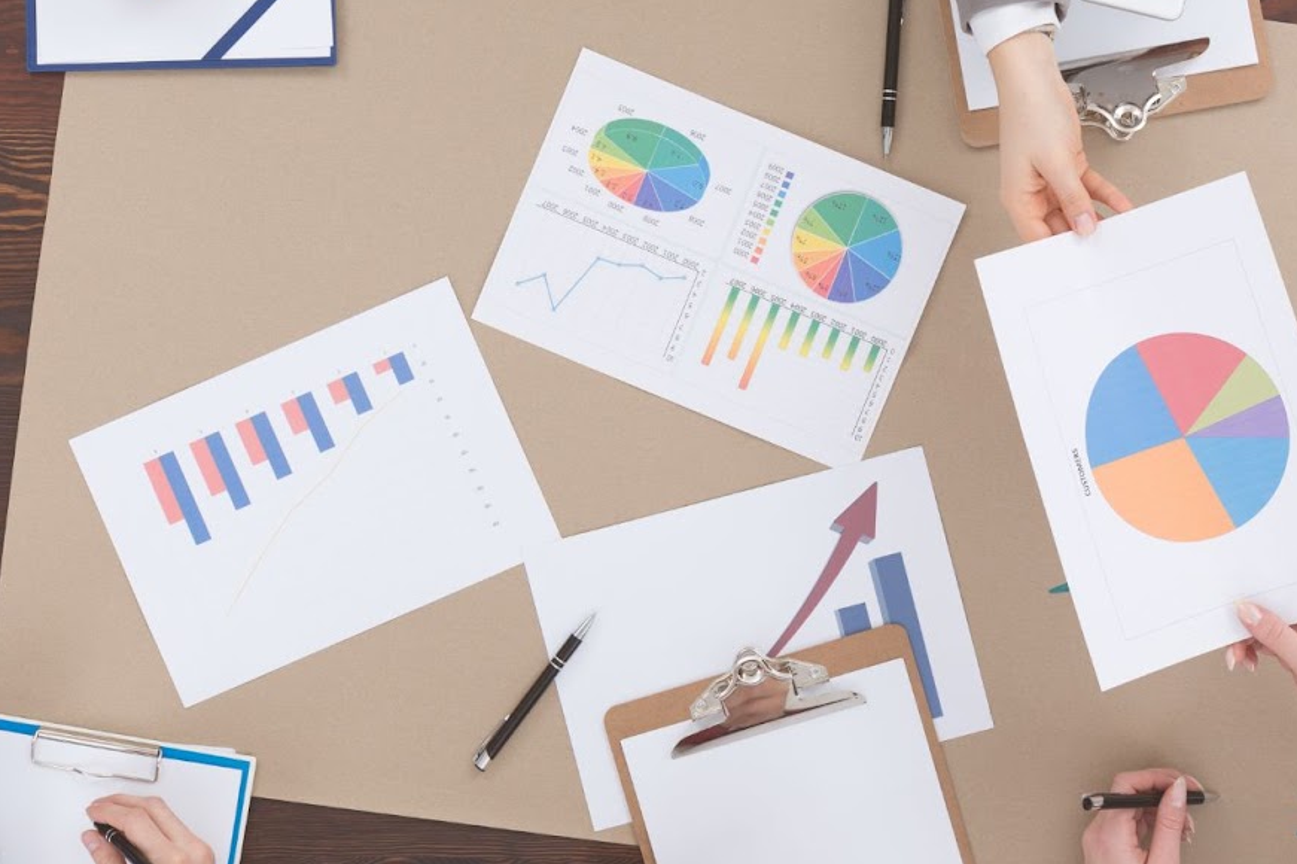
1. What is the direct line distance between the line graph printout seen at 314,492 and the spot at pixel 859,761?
~1.4 ft
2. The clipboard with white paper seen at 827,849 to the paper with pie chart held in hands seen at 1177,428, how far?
~1.3 ft
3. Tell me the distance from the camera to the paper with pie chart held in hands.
~3.8 ft
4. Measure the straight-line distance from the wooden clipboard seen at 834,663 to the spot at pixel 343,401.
~1.3 ft
